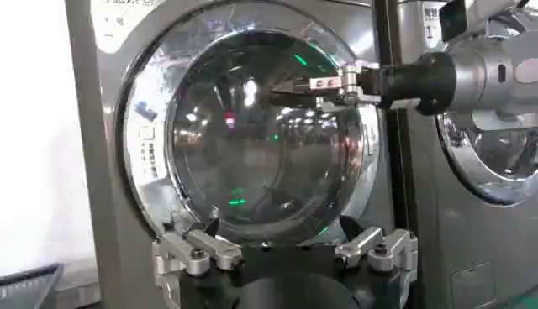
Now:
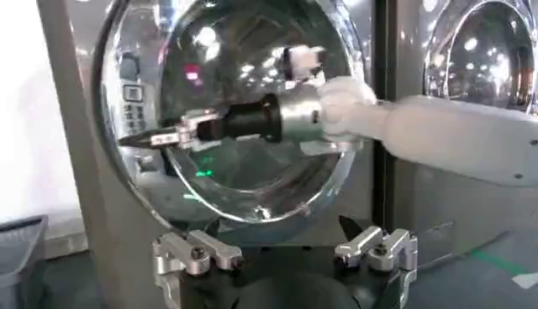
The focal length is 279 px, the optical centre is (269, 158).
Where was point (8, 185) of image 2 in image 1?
[28, 235]
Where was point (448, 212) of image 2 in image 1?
[481, 251]
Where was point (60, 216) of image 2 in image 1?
[74, 265]
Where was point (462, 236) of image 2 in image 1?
[503, 279]
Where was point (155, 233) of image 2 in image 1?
hidden
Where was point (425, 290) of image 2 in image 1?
out of view
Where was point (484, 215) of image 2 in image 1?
[525, 255]
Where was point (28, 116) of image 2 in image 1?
[54, 166]
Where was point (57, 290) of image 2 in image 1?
out of view
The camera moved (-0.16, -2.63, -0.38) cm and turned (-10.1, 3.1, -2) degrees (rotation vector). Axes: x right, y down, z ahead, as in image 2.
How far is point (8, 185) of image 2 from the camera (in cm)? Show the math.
In image 1: (28, 235)
Lens distortion: small
With the camera's turn undone = (28, 235) rotated by (10.1, -3.1, 2) degrees = (7, 178)
Shift in y = 178 - 185 = -7 px, too small to triangulate
Estimated depth ~ 95.7 cm
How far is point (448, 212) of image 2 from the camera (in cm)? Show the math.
In image 1: (481, 251)
Lens distortion: small
With the camera's turn undone = (481, 251) rotated by (10.1, -3.1, 2) degrees = (448, 203)
Shift in y = 203 - 212 = -9 px, too small to triangulate
Estimated depth ~ 88.0 cm
